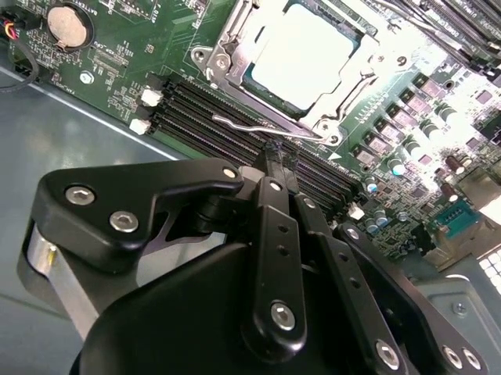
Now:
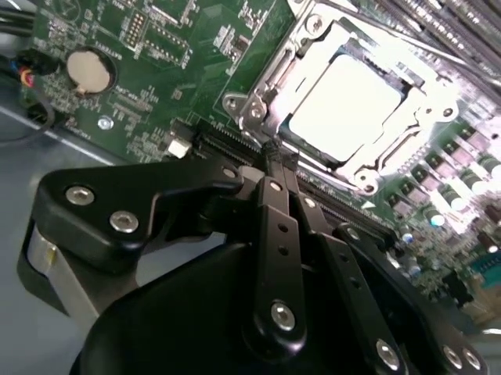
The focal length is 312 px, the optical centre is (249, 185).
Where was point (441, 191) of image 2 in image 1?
[402, 142]
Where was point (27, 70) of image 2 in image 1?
[10, 23]
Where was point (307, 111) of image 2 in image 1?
[268, 60]
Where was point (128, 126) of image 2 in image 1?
[108, 81]
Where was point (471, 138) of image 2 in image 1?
[424, 86]
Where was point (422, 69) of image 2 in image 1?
[373, 18]
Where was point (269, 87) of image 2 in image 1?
[231, 38]
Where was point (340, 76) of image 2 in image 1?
[294, 25]
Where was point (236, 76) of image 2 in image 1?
[202, 28]
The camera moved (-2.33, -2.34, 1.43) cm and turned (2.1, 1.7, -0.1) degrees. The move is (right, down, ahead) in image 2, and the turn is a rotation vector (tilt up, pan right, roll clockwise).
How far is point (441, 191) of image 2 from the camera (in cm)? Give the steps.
In image 1: (402, 142)
Lens distortion: small
Without the rotation = (402, 142) rotated by (-2.1, -1.7, 0.1) degrees = (390, 154)
Parallax in x = 390 − 441 = -51 px
Pixels from centre = 390 − 249 = 141 px
Depth = (focal length × move right − pixels from centre × move ahead) / parallax = (312 × (-2.33) − 141 × 1.43) / (-51) = (-726.96 − 201.63) / (-51) = -928.59 / (-51) = 18.2 cm
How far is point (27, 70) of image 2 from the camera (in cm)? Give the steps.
In image 1: (10, 23)
Lens distortion: small
Without the rotation = (10, 23) rotated by (-2.1, -1.7, 0.1) degrees = (0, 33)
Parallax in y = 33 − 70 = -37 px
Pixels from centre = 33 − 185 = -152 px
Depth = (focal length × move down − pixels from centre × move ahead) / parallax = (312 × (-2.34) − (-152) × 1.43) / (-37) = (-730.08 − (-217.36)) / (-37) = -512.72 / (-37) = 13.9 cm
